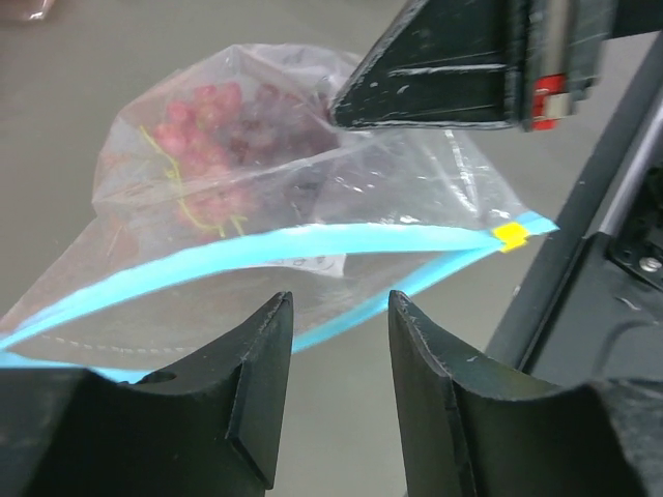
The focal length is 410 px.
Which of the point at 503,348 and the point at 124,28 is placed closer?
the point at 503,348

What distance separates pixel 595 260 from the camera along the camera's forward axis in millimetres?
361

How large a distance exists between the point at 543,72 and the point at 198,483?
0.156 meters

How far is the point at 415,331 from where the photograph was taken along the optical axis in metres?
0.102

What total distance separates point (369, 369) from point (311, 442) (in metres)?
0.067

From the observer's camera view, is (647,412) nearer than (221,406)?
Yes

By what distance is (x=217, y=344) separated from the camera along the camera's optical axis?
0.312 ft

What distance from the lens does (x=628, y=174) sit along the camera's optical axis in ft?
1.299

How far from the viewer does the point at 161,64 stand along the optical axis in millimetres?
364

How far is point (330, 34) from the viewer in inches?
15.74

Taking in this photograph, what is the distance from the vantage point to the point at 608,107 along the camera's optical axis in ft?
1.384

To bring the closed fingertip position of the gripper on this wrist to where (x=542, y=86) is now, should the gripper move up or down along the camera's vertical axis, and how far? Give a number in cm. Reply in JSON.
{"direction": "up", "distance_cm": 7.7}

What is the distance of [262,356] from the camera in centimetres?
9.3

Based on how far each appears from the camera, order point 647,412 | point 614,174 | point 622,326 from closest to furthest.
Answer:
point 647,412, point 622,326, point 614,174

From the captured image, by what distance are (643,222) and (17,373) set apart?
459 millimetres

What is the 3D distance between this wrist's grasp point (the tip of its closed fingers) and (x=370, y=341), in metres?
0.177

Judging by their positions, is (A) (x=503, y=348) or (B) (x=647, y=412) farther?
(A) (x=503, y=348)

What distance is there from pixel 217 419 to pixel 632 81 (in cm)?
55.2

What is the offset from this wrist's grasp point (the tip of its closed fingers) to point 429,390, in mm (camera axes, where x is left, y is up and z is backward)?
(-17, -8, 72)

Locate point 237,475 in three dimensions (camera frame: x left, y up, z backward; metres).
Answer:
(0.018, -0.042, -0.075)

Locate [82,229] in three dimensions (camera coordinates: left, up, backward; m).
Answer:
(0.198, 0.015, -0.312)

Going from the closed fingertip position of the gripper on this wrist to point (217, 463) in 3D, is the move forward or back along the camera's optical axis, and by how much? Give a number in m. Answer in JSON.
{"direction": "back", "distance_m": 0.084}

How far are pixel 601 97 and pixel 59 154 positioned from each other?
0.522 m

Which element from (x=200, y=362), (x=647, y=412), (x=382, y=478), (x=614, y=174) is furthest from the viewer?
(x=614, y=174)

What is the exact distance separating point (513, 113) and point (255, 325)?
125 millimetres

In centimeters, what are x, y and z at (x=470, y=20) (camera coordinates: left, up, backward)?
(-5.0, 8.6, -15.0)

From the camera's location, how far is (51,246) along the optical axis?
30.5 cm
